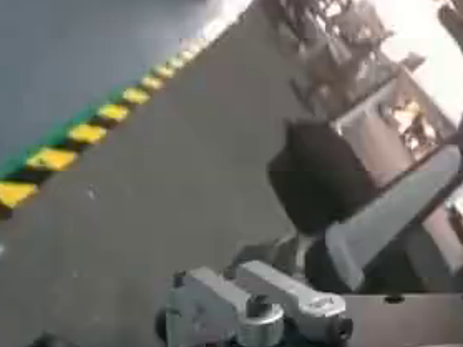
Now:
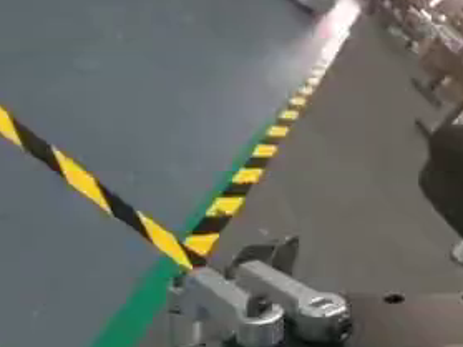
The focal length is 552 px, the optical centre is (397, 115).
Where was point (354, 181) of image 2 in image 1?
[204, 166]
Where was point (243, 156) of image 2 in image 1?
[86, 113]
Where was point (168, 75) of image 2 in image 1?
[19, 5]
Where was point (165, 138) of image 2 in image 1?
out of view
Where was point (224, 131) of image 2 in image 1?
[71, 81]
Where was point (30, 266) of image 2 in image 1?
out of view
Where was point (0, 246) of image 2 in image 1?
out of view
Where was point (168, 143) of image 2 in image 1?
out of view
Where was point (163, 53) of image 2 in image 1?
out of view
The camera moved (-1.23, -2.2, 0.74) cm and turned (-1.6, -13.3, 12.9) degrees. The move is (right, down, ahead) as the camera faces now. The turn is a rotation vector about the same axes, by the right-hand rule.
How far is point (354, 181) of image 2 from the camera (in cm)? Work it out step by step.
In image 1: (204, 166)
Lens distortion: small
Corrected for the turn = (204, 166) rotated by (1.6, 13.3, -12.9) degrees = (352, 174)
Parallax in y = 174 − 181 = -7 px, too small to triangulate
Depth by eye ≈ 190.9 cm
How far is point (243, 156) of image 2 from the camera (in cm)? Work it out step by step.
In image 1: (86, 113)
Lens distortion: small
Corrected for the turn = (86, 113) rotated by (1.6, 13.3, -12.9) degrees = (242, 148)
Parallax in y = 148 − 156 = -8 px, too small to triangulate
Depth by eye ≈ 148.9 cm
